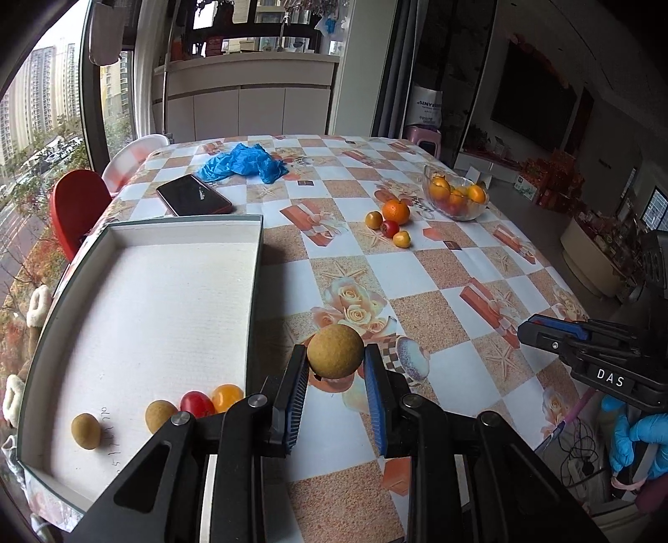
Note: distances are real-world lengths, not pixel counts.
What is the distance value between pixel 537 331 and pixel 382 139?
71.1cm

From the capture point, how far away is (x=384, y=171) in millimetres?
489

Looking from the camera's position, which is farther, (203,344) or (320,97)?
(320,97)

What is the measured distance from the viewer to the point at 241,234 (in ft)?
0.868

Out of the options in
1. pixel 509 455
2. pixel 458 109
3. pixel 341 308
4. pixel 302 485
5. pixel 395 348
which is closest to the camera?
pixel 509 455

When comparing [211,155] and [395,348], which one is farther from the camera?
[211,155]

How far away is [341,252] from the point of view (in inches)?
11.23

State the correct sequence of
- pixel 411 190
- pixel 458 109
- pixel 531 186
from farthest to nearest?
1. pixel 531 186
2. pixel 458 109
3. pixel 411 190

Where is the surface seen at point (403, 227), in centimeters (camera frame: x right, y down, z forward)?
(9.2, -8.2, 34.3)

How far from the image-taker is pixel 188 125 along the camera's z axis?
117.3 cm

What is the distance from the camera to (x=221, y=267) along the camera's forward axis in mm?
242

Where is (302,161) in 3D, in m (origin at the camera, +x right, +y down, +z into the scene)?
(-0.069, -0.245, 0.465)

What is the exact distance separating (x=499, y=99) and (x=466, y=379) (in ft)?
10.037

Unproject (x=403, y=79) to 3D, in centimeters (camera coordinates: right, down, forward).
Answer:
(42.1, -130.7, 120.3)

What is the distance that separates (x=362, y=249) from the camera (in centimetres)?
29.4

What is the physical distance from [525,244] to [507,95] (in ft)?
9.321

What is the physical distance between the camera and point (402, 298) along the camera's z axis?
0.251m

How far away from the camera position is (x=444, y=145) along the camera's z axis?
2.021 m

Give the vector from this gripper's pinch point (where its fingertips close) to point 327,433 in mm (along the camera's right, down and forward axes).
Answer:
(-6, 66, 25)

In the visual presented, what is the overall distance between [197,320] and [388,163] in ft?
1.689

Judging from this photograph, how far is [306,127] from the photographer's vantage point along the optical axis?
145.2 cm

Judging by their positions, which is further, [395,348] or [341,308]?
[341,308]

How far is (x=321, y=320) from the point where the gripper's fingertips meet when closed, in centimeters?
9.0

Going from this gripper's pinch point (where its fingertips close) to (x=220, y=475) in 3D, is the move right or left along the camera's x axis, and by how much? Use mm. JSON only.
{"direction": "left", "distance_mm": 29}

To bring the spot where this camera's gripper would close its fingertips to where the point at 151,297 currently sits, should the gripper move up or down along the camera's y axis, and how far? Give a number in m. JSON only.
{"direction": "up", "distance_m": 0.024}

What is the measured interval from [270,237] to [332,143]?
429 millimetres

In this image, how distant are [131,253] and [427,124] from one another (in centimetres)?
192.9
